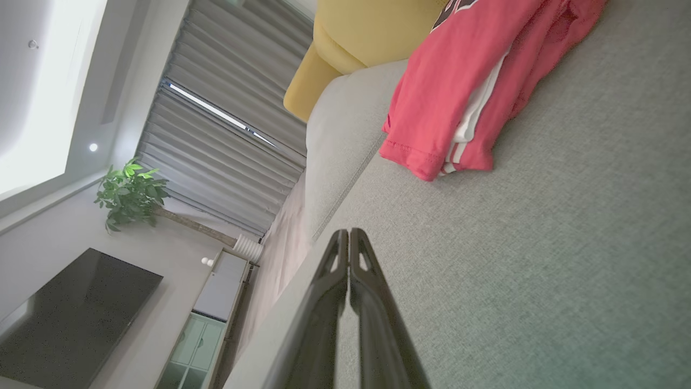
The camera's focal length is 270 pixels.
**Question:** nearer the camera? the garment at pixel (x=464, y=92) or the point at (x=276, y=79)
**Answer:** the garment at pixel (x=464, y=92)

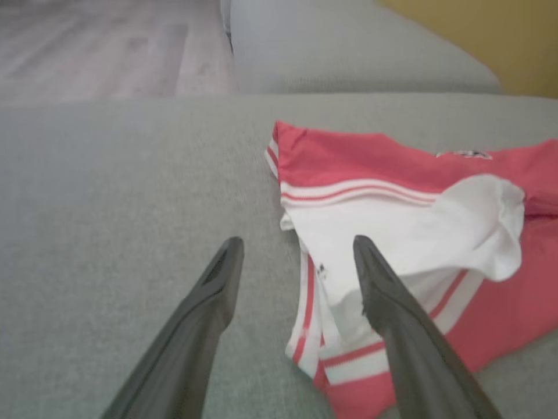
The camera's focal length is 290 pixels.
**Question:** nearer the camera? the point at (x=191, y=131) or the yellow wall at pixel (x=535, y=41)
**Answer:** the point at (x=191, y=131)

